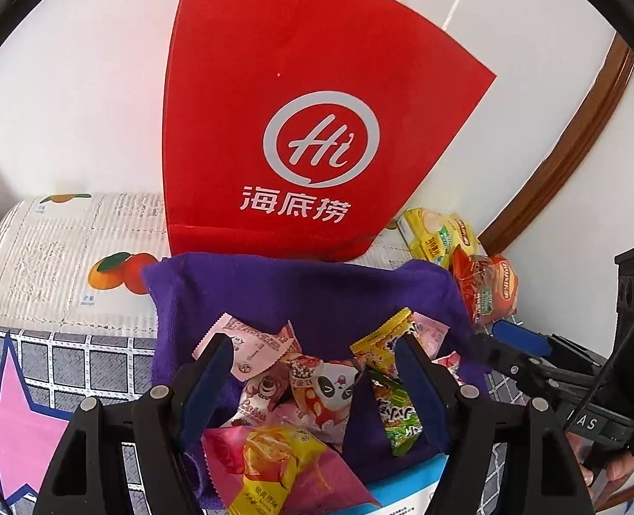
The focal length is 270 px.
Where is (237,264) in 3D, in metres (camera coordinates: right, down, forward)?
(-0.071, 0.006, 0.234)

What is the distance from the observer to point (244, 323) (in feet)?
0.76

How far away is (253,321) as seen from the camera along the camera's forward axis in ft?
0.77

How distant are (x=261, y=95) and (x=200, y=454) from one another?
228 mm

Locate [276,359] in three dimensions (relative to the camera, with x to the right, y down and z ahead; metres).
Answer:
(-0.029, 0.073, 0.182)

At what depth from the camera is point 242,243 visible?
0.25m

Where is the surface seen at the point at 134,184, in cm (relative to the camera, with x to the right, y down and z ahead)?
(-23.0, -9.5, 27.2)

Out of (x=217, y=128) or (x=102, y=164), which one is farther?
(x=102, y=164)

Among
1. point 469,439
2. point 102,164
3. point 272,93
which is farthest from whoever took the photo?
point 102,164

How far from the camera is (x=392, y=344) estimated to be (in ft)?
0.79

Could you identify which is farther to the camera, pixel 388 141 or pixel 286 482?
pixel 388 141

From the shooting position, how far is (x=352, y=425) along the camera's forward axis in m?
0.20

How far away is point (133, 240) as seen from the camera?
24.4 centimetres

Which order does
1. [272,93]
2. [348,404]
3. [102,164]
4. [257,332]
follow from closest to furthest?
[272,93], [348,404], [257,332], [102,164]

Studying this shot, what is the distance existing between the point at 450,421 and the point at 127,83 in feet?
1.12

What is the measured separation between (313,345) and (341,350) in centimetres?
2.9

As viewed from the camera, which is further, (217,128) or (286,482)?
(217,128)

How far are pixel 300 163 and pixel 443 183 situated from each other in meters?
0.34

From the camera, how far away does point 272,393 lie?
0.580ft

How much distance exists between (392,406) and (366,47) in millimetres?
274

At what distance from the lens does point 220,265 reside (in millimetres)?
228

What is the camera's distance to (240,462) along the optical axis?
0.11 metres

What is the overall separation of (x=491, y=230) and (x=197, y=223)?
672 millimetres
